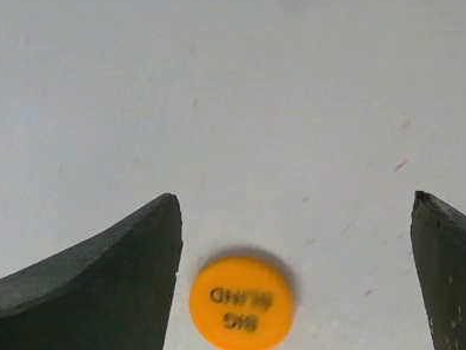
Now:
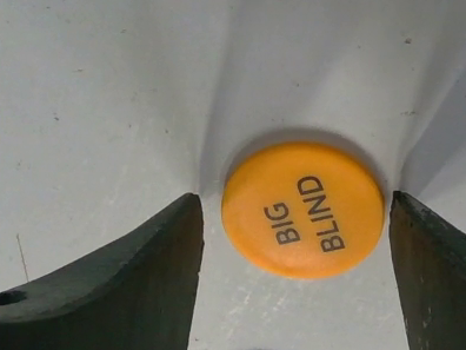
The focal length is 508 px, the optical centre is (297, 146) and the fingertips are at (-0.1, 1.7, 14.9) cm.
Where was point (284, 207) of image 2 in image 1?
[230, 303]
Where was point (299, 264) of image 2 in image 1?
[243, 343]
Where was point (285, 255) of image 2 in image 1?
[233, 336]
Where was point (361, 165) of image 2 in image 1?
[281, 276]
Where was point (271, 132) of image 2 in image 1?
[220, 249]
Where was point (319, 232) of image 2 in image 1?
[255, 320]
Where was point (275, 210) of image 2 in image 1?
[225, 305]
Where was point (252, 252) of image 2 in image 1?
[214, 329]
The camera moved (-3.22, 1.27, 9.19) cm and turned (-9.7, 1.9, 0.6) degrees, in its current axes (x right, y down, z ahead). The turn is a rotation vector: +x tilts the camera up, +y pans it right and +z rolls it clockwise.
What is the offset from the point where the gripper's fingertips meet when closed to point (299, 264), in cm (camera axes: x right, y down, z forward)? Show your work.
Same point in image 1: (243, 343)
Lens distortion: small
Without the rotation = (243, 343) rotated by (9.7, -1.9, -0.6) degrees = (230, 250)
Parallax in x = 230 - 299 = -69 px
Pixels from centre = 230 - 297 = -67 px
Depth = (focal length * move right - pixels from centre * move ahead) / parallax = (508 * (-3.22) - (-67) * 9.19) / (-69) = (-1635.76 - (-615.73)) / (-69) = -1020.03 / (-69) = 14.8 cm
Right of the camera = (x - centre x) * depth / focal length = (299 - 297) * 14.8 / 508 = 0.1 cm
Down from the camera = (y - centre y) * depth / focal length = (264 - 146) * 14.8 / 508 = 3.4 cm
Offset = (right, down, depth) - fingertips = (0.1, 3.4, 14.8) - (-0.1, 1.7, 14.9) = (0.2, 1.7, -0.1) cm
Is that point where the fingertips would close? yes
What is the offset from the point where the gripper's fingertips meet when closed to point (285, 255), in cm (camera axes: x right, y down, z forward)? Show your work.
Same point in image 1: (233, 336)
Lens distortion: small
Without the rotation = (233, 336) rotated by (9.7, -1.9, -0.6) degrees = (221, 244)
Parallax in x = 221 - 285 = -64 px
Pixels from centre = 221 - 297 = -76 px
Depth = (focal length * move right - pixels from centre * move ahead) / parallax = (508 * (-3.22) - (-76) * 9.19) / (-64) = (-1635.76 - (-698.44)) / (-64) = -937.32 / (-64) = 14.6 cm
Right of the camera = (x - centre x) * depth / focal length = (285 - 297) * 14.6 / 508 = -0.3 cm
Down from the camera = (y - centre y) * depth / focal length = (255 - 146) * 14.6 / 508 = 3.1 cm
Offset = (right, down, depth) - fingertips = (-0.3, 3.1, 14.6) - (-0.1, 1.7, 14.9) = (-0.2, 1.4, -0.3) cm
Is that point where the fingertips would close? yes
